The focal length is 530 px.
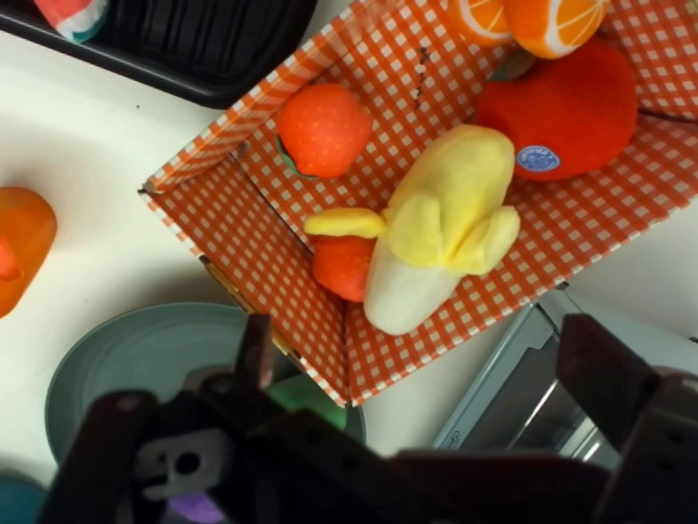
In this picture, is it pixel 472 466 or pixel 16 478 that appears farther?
pixel 16 478

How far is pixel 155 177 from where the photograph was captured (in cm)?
26.2

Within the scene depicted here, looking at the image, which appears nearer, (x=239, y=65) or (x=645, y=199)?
(x=645, y=199)

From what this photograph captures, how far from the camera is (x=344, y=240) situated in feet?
1.08

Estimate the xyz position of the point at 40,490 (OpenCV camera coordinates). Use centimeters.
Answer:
(-28.1, 20.9, 46.6)

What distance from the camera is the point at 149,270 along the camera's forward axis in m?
0.39

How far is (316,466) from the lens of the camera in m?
0.08

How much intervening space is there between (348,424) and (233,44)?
29.4cm

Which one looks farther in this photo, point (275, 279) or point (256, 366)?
point (275, 279)

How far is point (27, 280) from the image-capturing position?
1.024 feet

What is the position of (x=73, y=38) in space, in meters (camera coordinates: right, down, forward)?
(-0.149, -0.121, 0.279)

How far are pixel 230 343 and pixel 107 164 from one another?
161mm

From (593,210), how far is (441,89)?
0.12m

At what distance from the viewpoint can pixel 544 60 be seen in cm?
28.0

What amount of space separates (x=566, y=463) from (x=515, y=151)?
0.738 feet

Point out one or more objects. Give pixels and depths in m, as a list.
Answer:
- little orange toy (342, 266): 0.330 m
- banana (438, 212): 0.273 m
- big red fruit (558, 110): 0.276 m

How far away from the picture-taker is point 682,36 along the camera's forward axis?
267mm

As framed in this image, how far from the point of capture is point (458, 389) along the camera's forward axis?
0.44 meters
